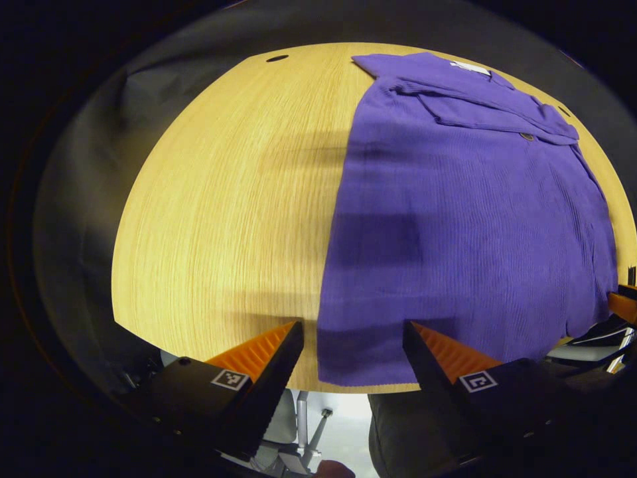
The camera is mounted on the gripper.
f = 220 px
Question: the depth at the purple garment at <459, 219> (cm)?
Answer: 14.4 cm

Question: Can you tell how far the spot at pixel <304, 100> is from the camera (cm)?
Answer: 23.2 cm

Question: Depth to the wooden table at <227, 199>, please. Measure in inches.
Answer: 7.8 in

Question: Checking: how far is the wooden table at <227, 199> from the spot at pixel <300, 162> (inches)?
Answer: 3.3 in

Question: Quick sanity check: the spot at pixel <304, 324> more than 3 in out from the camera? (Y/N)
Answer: Y

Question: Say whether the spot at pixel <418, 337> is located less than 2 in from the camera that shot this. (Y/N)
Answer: N

